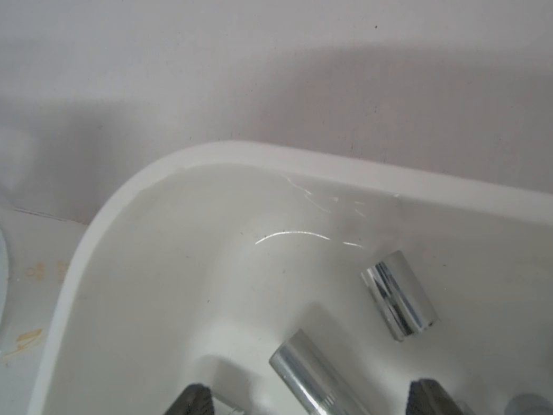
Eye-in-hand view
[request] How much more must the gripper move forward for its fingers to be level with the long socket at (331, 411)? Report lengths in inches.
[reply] 0.6 in
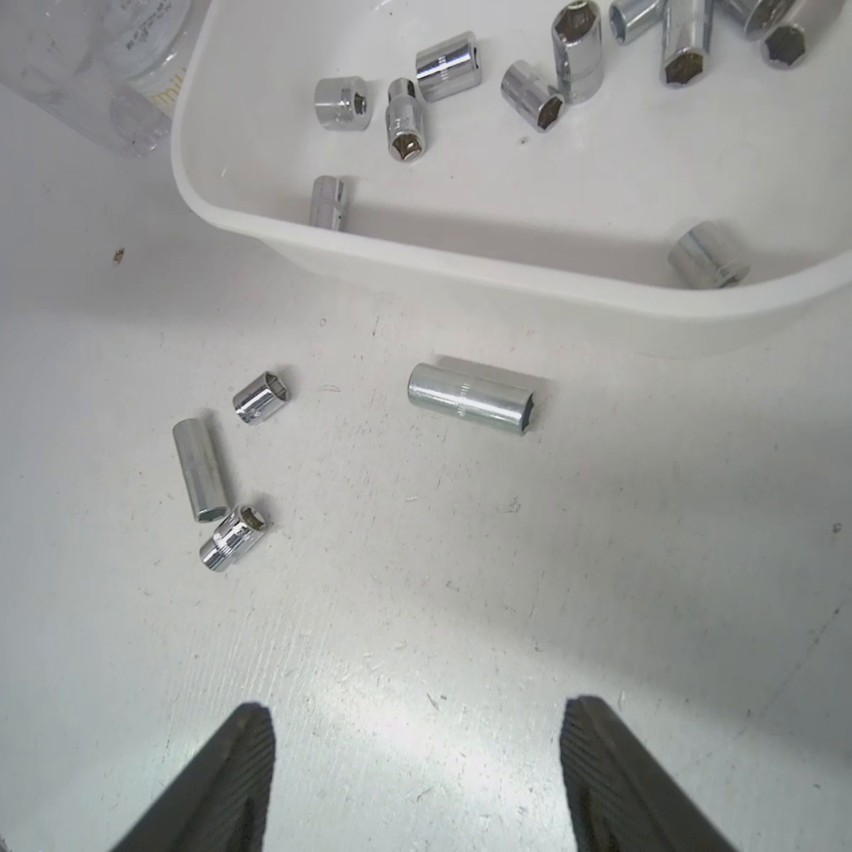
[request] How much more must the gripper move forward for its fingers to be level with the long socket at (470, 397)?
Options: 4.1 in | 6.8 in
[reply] 4.1 in
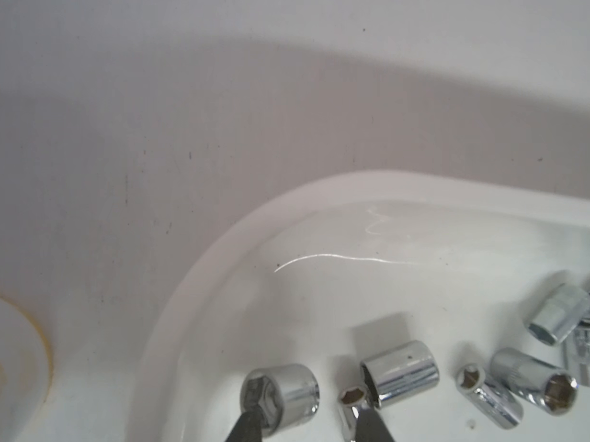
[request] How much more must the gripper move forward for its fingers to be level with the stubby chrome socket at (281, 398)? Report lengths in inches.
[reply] 0.4 in
